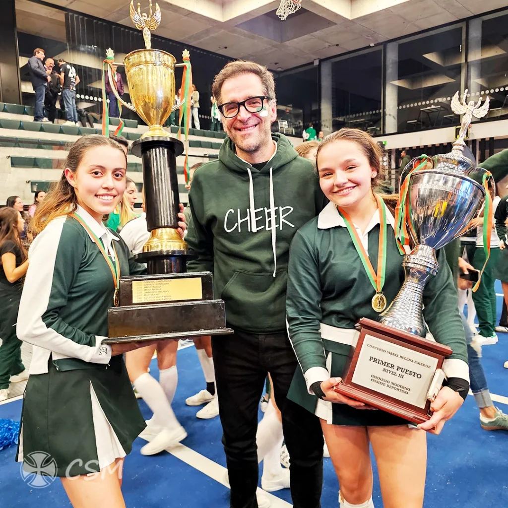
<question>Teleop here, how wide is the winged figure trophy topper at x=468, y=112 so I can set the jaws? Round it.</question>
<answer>0.1 m</answer>
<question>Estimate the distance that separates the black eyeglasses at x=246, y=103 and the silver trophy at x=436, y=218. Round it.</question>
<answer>0.6 m</answer>
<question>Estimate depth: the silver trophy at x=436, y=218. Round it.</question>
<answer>1.6 m</answer>
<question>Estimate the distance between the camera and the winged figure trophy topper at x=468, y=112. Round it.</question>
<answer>1.8 m</answer>
